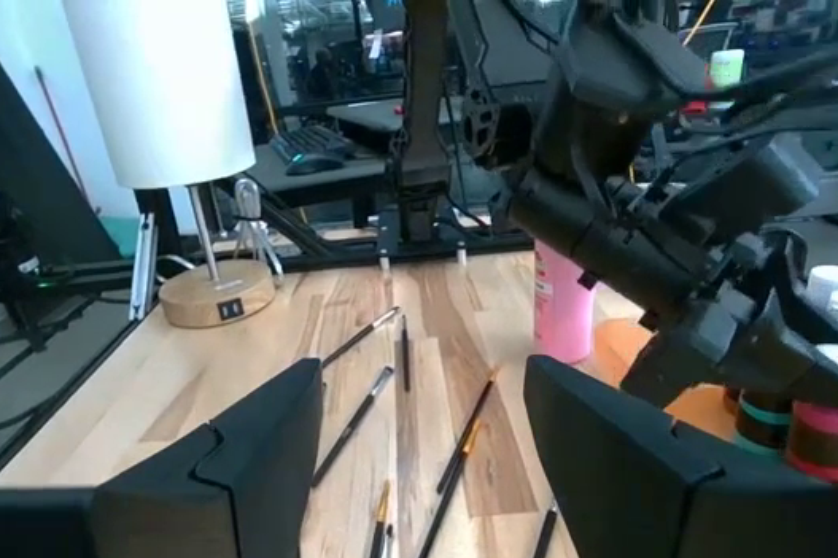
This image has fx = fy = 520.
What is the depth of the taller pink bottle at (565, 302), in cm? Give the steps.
Actual size ≈ 4.8 cm
Edges: (535, 302), (592, 302)
Size in the image = 592 − 535 = 57 px
Depth = focal length × actual size / size in the image = 520 × 4.8 / 57 = 43.8 cm
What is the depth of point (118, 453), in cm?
40.8
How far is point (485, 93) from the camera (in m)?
0.34
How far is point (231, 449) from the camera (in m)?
0.07
